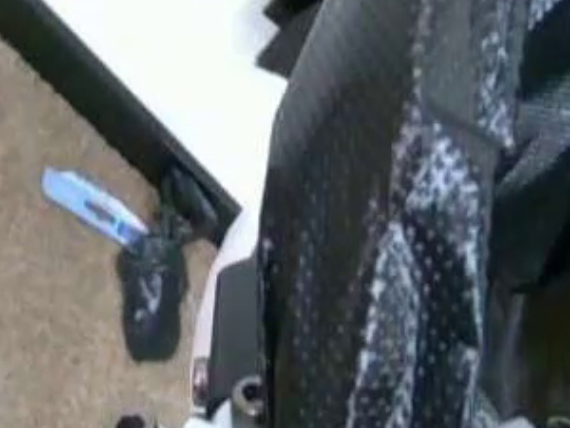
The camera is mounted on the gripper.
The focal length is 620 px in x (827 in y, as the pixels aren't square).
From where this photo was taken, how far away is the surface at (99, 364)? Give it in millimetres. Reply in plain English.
The estimated depth of the surface at (99, 364) from the camera is 481 millimetres.

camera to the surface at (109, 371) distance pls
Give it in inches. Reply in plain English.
From the lens, the surface at (109, 371) is about 19.1 inches away.

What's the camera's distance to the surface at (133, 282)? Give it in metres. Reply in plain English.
Along the camera's viewing axis, the surface at (133, 282) is 0.510 metres out.

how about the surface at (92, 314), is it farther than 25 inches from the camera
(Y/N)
N

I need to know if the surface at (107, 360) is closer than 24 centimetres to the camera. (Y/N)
N

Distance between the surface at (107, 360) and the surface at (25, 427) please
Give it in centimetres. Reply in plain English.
Measured in 3D, the distance from the surface at (107, 360) to the surface at (25, 427) is 7.8 centimetres.

